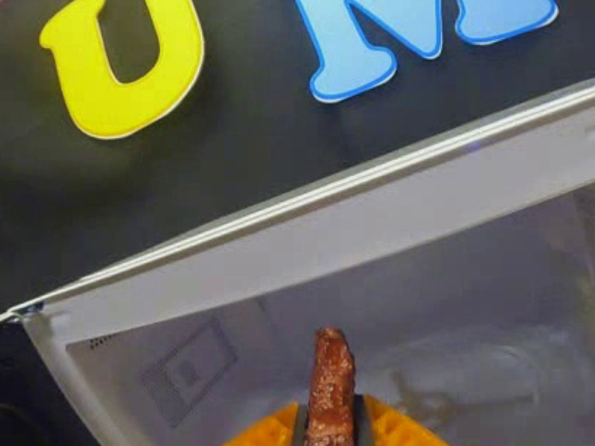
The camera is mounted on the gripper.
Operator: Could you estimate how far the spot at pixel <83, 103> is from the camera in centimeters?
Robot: 66.3
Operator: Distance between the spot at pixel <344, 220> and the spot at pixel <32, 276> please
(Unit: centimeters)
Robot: 74.3
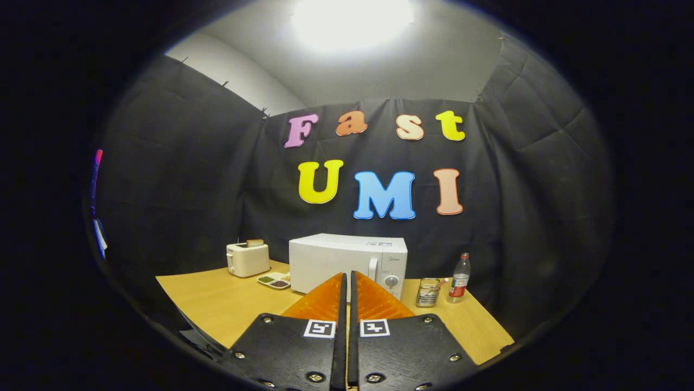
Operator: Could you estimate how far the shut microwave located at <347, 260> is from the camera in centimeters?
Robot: 50.9
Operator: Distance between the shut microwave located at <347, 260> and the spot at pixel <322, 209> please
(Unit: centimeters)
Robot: 56.0
